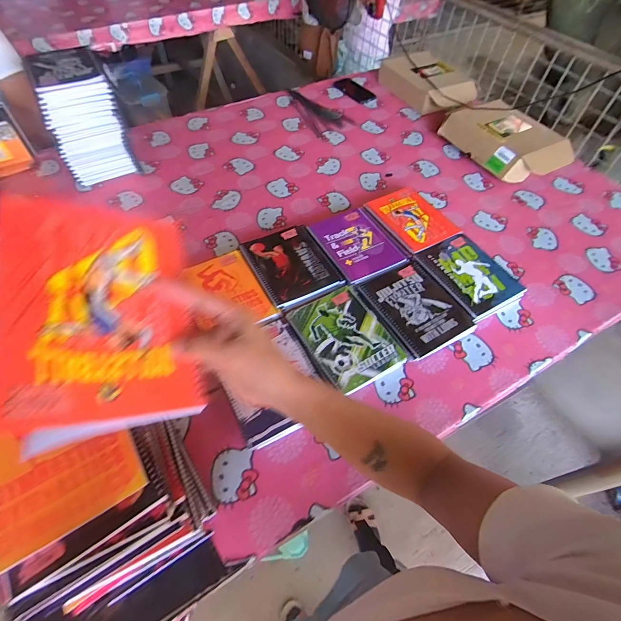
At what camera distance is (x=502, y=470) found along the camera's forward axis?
1.57m

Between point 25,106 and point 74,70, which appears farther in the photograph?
point 25,106

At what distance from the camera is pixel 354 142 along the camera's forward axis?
1185 millimetres

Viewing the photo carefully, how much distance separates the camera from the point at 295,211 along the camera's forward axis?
0.98 metres

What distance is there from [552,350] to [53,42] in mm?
2338

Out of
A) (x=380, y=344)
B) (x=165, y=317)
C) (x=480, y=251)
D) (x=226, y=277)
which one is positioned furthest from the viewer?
(x=480, y=251)

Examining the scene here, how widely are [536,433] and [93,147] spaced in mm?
2033

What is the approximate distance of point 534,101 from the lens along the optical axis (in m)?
1.30

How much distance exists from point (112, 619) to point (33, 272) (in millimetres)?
481

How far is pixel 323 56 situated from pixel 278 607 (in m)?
2.54

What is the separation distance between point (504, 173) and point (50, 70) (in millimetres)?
1227

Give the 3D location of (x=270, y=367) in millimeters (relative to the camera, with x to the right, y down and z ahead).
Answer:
(-37, 52, 334)

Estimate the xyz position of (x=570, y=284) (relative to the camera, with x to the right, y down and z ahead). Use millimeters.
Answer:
(636, -63, 892)

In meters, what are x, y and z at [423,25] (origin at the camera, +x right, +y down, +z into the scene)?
(0.493, -1.240, 1.587)

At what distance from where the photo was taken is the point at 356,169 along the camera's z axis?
1.09 m

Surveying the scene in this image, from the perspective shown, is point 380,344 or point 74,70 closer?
point 380,344

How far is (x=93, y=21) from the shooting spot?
1.86 m

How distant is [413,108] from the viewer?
1304 millimetres

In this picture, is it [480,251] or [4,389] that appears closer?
[4,389]

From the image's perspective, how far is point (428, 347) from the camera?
2.374 feet

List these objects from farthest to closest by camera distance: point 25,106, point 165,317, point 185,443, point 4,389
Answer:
point 25,106 > point 185,443 > point 165,317 > point 4,389

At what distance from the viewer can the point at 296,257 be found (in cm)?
83.4

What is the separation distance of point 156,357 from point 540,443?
6.152 feet
